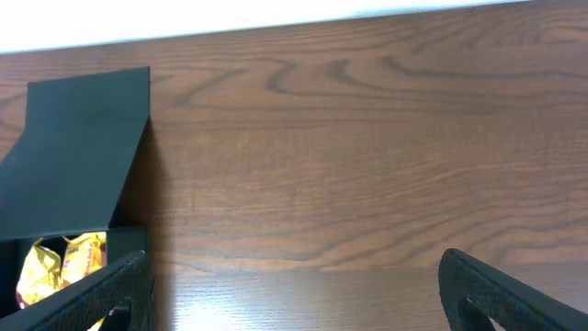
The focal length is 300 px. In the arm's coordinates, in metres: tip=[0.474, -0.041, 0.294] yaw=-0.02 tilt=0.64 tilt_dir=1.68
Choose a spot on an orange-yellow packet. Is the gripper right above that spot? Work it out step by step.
Orange-yellow packet: pixel (39, 280)
Going straight down, the gripper lands at: (313, 237)
Gap right in the image ≈ -0.344 m
Gap up in the image ≈ -0.059 m
Image right, in the arm's axes = (cos(yaw), sin(yaw)) = (cos(-0.02), sin(-0.02)) = (1.000, -0.020)
Image up, in the arm's axes = (-sin(yaw), cos(yaw)) = (0.020, 1.000)
Move = gap right × image right + gap up × image up = -0.344 × (1.000, -0.020) + (-0.059) × (0.020, 1.000) = (-0.345, -0.052) m
New position = tip + move = (0.474, -0.041) + (-0.345, -0.052) = (0.129, -0.093) m
Distance to move = √((-0.345)² + (-0.052)²) = 0.349 m
Lined up (within 0.02 m)? 0.349 ≥ 0.02, so no
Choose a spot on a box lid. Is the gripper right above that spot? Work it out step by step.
Box lid: pixel (68, 160)
Going straight down, the gripper lands at: (313, 237)
Gap right in the image ≈ -0.327 m
Gap up in the image ≈ 0.096 m
Image right, in the arm's axes = (cos(yaw), sin(yaw)) = (cos(-0.02), sin(-0.02)) = (1.000, -0.020)
Image up, in the arm's axes = (-sin(yaw), cos(yaw)) = (0.020, 1.000)
Move = gap right × image right + gap up × image up = -0.327 × (1.000, -0.020) + 0.096 × (0.020, 1.000) = (-0.325, 0.103) m
New position = tip + move = (0.474, -0.041) + (-0.325, 0.103) = (0.149, 0.062) m
Distance to move = √((-0.325)² + 0.103²) = 0.341 m
Lined up (within 0.02 m)? 0.341 ≥ 0.02, so no
